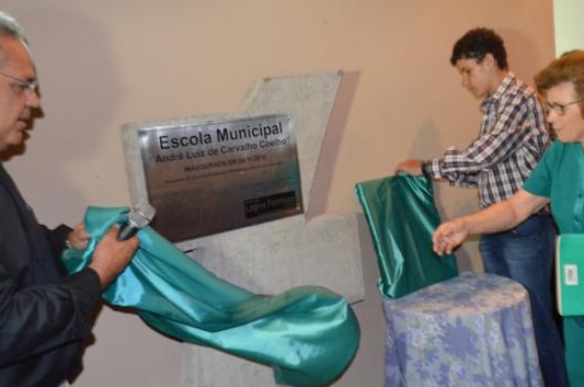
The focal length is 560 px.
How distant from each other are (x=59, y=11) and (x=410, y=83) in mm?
1432

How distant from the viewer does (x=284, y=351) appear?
163 centimetres

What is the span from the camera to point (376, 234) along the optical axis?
6.77 ft

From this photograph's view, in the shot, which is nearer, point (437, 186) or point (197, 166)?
point (197, 166)

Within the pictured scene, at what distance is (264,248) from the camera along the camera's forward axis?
1.91m

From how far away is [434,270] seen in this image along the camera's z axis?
2217 mm

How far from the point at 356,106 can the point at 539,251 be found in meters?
0.97

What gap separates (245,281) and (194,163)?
1.41ft

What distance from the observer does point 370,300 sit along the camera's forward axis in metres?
2.36

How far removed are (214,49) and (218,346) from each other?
3.11ft

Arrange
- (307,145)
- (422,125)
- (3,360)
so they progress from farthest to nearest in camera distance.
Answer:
(422,125), (307,145), (3,360)

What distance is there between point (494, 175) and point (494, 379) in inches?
31.8

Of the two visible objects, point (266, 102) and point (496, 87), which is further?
point (496, 87)

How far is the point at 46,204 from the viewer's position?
1595 mm

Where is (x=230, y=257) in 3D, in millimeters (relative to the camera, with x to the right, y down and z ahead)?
(-202, 209, 1842)

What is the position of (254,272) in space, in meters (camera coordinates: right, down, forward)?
(-0.13, 0.27, 1.88)

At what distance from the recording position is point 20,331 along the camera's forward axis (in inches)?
40.9

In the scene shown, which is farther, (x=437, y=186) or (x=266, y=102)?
(x=437, y=186)

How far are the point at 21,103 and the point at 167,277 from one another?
1.93ft

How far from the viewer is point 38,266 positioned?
128 centimetres

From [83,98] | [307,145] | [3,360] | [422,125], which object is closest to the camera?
[3,360]

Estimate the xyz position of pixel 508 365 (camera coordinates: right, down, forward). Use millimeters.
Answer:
(755, 599, 1933)

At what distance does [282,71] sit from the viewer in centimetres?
201
